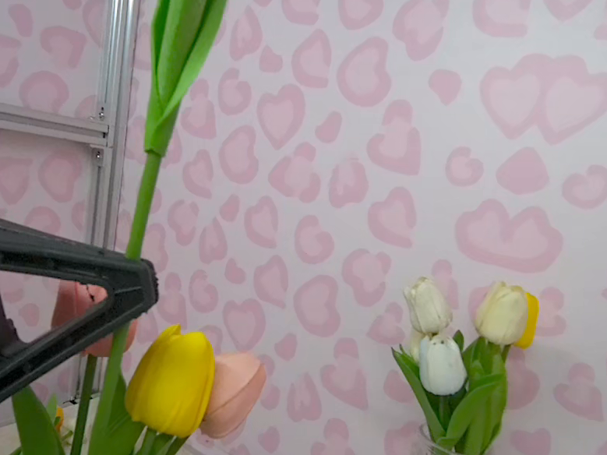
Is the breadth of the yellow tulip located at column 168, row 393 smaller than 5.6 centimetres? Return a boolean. True
